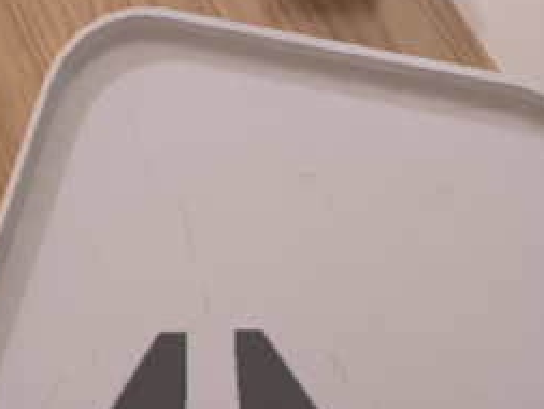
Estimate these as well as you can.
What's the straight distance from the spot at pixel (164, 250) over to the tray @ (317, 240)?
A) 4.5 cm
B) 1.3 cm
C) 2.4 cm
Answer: A
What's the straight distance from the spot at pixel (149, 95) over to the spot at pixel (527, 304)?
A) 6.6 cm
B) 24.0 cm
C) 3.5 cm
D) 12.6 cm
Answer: D
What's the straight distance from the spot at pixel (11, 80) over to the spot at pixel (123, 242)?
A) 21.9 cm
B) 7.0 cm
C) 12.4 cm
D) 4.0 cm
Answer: B
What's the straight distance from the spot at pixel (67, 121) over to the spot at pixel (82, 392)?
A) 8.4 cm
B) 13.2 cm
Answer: A
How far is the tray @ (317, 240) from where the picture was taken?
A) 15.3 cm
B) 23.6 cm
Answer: B
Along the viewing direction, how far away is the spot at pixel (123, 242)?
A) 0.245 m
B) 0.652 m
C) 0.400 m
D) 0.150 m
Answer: A
